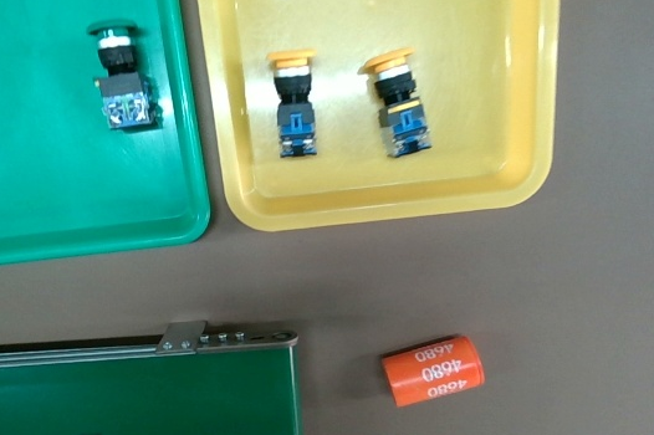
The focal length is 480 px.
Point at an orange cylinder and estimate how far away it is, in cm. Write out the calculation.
Location: (439, 369)
Edges: (390, 382), (478, 358)
Size in pixels = √((478 - 390)² + (382 - 358)²) = 91 px
Actual size ≈ 8.0 cm
Depth = focal length × actual size / size in pixels = 480 × 8.0 / 91 = 42.2 cm
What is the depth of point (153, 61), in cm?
39.2
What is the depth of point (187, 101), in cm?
38.0
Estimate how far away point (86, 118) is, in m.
0.404
